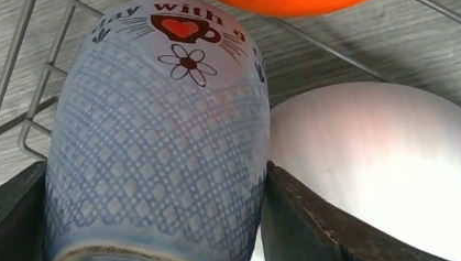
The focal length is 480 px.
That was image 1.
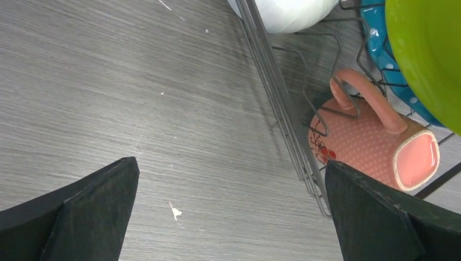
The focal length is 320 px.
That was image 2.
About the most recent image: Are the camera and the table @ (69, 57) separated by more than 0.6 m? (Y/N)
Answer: N
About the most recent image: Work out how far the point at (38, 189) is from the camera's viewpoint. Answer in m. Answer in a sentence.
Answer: It's roughly 0.293 m from the lens.
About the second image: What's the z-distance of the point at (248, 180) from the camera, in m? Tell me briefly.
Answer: About 0.365 m from the camera.
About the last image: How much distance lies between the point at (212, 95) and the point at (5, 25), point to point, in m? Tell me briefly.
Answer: approx 0.181 m
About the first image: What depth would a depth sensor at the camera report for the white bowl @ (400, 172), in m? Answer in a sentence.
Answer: The depth is 0.145 m.
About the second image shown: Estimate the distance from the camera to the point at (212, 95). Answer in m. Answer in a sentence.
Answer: The camera is 0.326 m from the point at (212, 95).
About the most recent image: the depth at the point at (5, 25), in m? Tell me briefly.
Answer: Approximately 0.254 m.
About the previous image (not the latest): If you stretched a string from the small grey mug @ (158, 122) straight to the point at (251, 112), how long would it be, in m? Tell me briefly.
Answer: Looks like 0.028 m.
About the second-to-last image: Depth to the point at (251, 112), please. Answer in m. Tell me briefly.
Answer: About 0.130 m from the camera.
